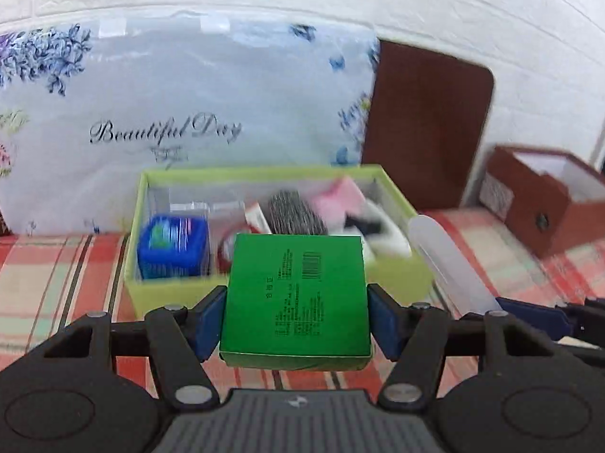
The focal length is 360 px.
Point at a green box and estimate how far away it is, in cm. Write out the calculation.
Pixel: (298, 297)
Opposite edges: (226, 301), (367, 303)
Apparent size = √((367 − 226)² + (303 − 301)²) = 141 px
Actual size ≈ 5.5 cm
Depth = focal length × actual size ÷ apparent size = 360 × 5.5 ÷ 141 = 14.0 cm
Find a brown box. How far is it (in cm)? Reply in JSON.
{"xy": [555, 206], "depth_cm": 41.2}
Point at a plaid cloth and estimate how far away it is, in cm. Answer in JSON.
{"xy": [16, 293], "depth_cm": 29.1}
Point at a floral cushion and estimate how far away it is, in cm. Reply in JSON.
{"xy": [169, 111], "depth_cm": 35.3}
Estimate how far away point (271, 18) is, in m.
0.349
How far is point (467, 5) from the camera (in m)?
0.389
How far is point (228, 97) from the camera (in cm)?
36.4
